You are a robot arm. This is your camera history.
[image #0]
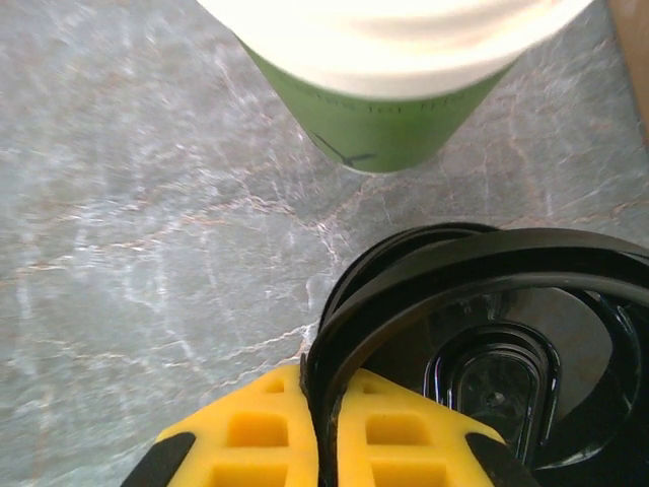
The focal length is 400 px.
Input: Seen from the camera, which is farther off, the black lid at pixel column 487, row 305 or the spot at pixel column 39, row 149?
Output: The spot at pixel column 39, row 149.
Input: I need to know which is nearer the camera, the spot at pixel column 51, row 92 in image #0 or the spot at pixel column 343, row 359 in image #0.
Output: The spot at pixel column 343, row 359 in image #0.
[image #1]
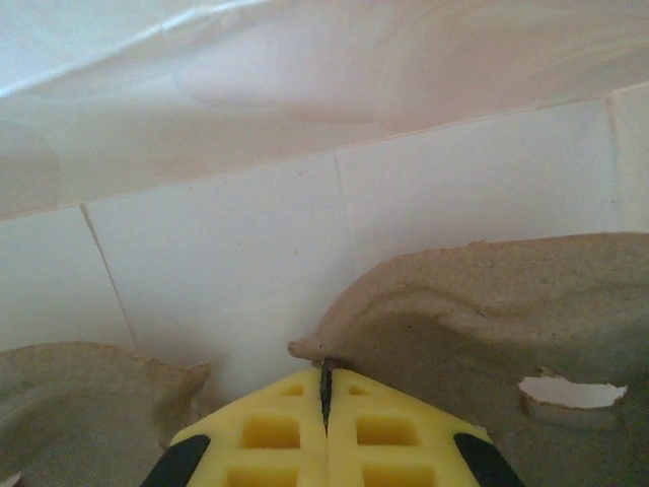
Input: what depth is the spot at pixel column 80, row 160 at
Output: About 10.7 centimeters.
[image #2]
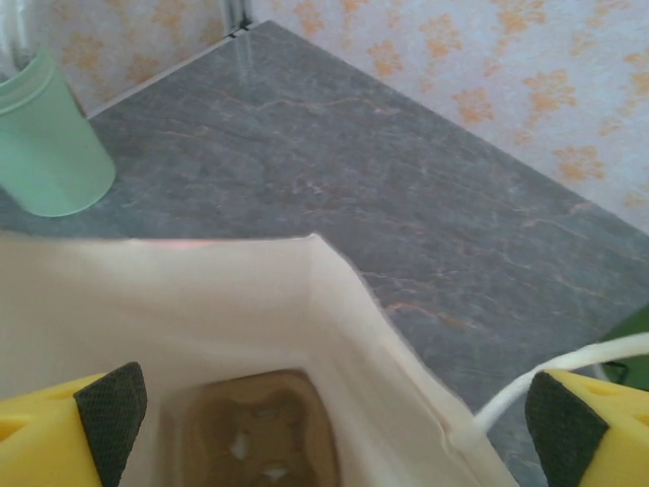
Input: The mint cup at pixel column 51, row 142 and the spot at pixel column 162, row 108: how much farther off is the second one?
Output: About 16.3 centimeters.
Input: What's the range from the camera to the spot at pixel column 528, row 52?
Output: About 42.4 centimeters.
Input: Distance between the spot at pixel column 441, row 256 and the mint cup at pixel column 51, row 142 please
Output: About 40.1 centimeters.
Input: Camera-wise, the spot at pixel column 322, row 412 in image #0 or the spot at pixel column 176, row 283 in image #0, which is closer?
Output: The spot at pixel column 322, row 412 in image #0.
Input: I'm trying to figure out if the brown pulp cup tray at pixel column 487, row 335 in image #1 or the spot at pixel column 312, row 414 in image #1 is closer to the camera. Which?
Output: The spot at pixel column 312, row 414 in image #1.
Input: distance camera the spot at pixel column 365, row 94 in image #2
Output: About 56.3 centimeters.
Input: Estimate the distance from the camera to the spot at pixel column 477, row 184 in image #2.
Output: About 48.7 centimeters.
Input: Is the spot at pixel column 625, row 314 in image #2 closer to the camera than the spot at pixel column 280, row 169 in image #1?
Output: No.
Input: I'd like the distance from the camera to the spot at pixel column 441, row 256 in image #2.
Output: About 43.0 centimeters.
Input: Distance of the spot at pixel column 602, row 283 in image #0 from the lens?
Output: About 7.0 centimeters.
